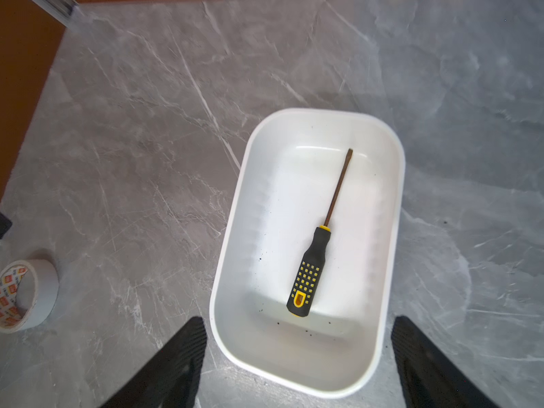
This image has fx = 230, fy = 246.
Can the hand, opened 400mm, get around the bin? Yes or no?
Yes

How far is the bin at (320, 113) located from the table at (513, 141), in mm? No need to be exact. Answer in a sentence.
I'd say 224mm.

